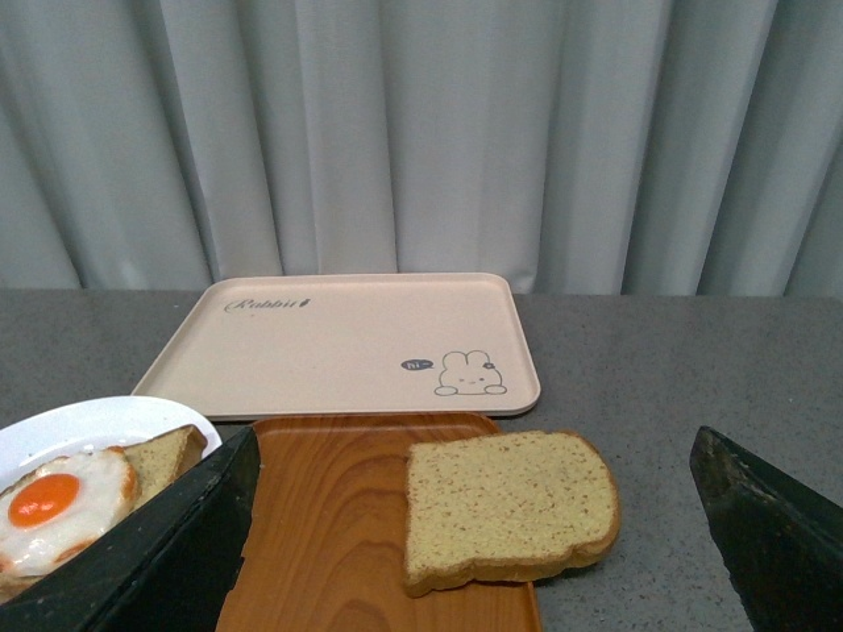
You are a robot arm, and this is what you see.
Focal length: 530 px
Give the sideways, vertical and forward/back distances from the fingertips to the brown wood-grain tray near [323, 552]. Answer in centimeters. Leave out the unit. Positive means right and down and forward.
[-7.5, +23.8, +14.9]
Is the tool tip closer to the fried egg or the round white plate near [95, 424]?
fried egg
